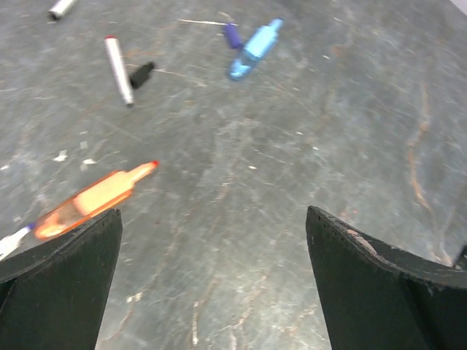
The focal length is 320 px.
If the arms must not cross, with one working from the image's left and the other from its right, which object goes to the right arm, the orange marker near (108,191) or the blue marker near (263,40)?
The blue marker.

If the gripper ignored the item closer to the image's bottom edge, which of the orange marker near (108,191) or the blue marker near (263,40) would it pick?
The blue marker.

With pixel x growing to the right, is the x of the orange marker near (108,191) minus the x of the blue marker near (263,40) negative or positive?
Negative.

